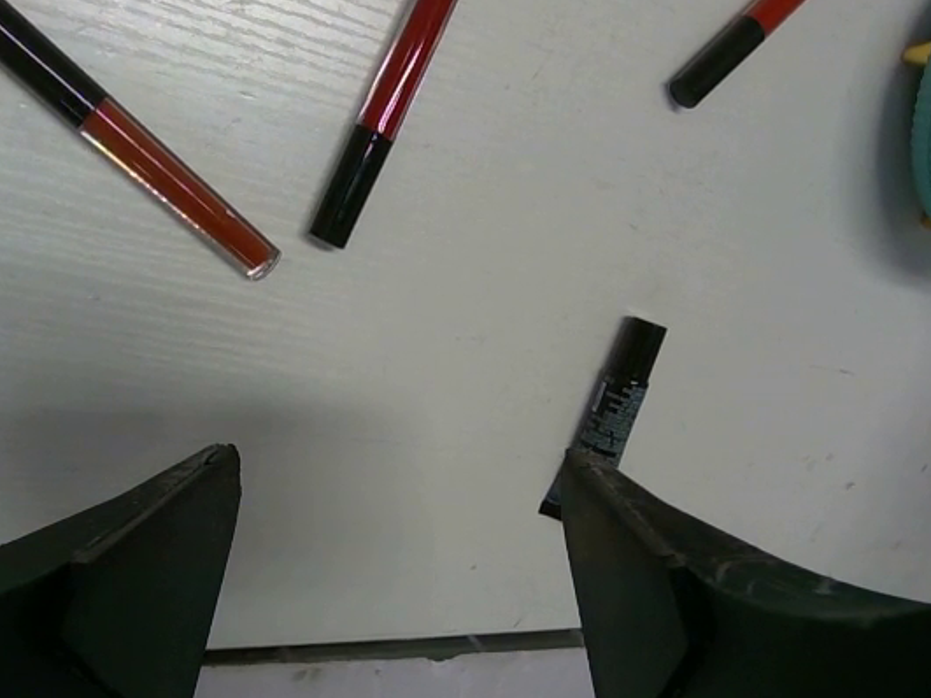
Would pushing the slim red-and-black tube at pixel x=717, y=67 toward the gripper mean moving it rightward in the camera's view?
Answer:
no
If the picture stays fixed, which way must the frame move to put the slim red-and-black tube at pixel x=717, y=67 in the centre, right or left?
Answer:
right
